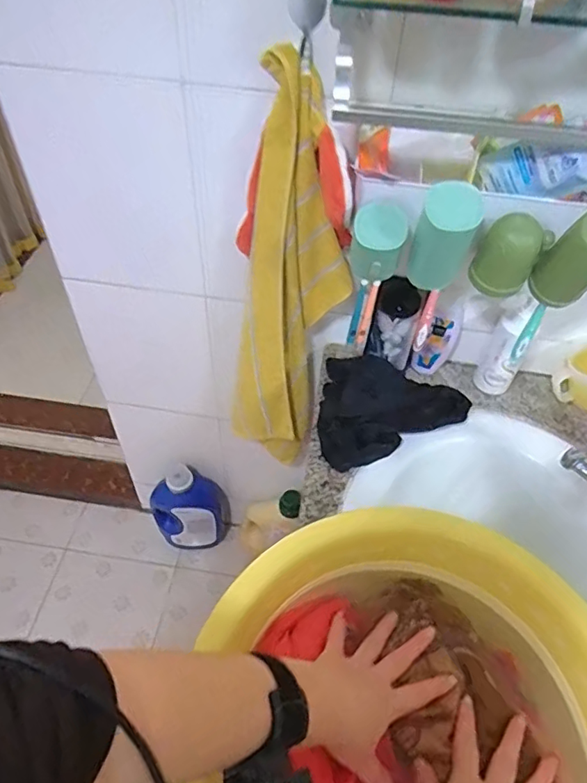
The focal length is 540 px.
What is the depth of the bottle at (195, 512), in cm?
138.9
